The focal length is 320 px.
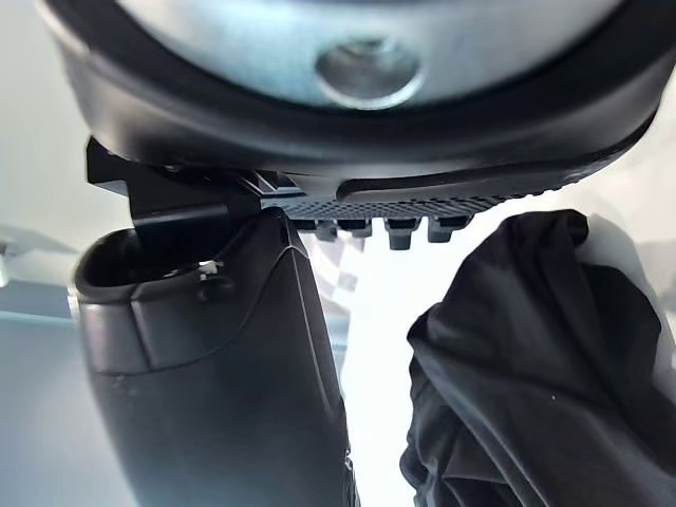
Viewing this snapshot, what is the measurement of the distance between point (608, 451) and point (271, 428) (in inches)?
5.62

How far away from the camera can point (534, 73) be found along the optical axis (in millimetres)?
49

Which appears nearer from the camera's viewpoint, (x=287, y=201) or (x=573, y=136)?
(x=573, y=136)

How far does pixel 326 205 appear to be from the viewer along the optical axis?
0.086 meters

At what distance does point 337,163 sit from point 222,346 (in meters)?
0.037

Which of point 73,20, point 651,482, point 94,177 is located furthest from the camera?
point 651,482

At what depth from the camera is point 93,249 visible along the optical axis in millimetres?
60

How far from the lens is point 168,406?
5.3cm

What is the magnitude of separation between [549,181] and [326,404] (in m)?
0.068

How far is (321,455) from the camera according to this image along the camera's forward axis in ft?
0.237

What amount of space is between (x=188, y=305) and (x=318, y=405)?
0.037 meters

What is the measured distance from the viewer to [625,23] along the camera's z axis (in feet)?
0.149

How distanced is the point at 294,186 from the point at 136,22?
1.50 inches

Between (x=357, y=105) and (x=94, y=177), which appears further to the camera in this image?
(x=94, y=177)

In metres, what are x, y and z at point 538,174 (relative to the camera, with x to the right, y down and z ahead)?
(0.037, -0.016, 0.062)

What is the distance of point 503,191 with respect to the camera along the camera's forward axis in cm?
7.2

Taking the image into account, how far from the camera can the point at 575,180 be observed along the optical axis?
0.224ft

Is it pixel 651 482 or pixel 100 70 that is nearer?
pixel 100 70

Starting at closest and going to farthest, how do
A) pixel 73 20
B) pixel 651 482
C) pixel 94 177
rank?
pixel 73 20
pixel 94 177
pixel 651 482

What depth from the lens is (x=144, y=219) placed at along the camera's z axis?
0.199ft

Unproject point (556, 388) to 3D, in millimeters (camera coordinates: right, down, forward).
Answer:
(95, 59, 144)

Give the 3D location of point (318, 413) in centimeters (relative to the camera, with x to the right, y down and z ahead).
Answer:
(-0.6, 3.4, 7.0)
